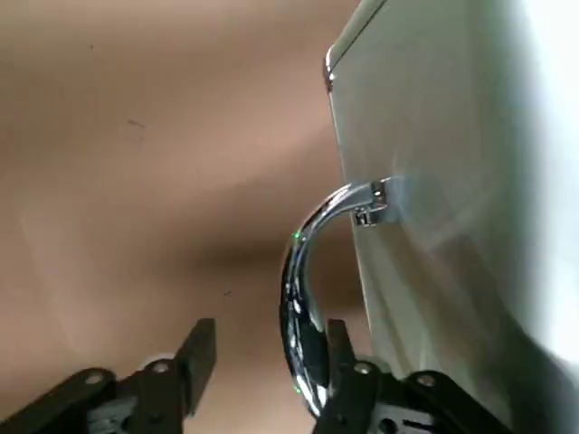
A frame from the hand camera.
Which of the chrome lid handle at pixel 303,288 and the point at 87,48 is the camera farther from?
the point at 87,48
The point at 551,47 is less than 3.1 centimetres from camera, true? Reply YES or NO.
NO
how far away is the point at 546,149 from the camera in this shot
~8.2 centimetres
Taking the point at 473,145 as the reference, how far behind it is the point at 125,259 in depth?
~28.5 centimetres
Please report the distance between the lens and the point at 540,177.
~8.5 centimetres
How far away from the viewer does the point at 546,116 sit?
~8.1 centimetres
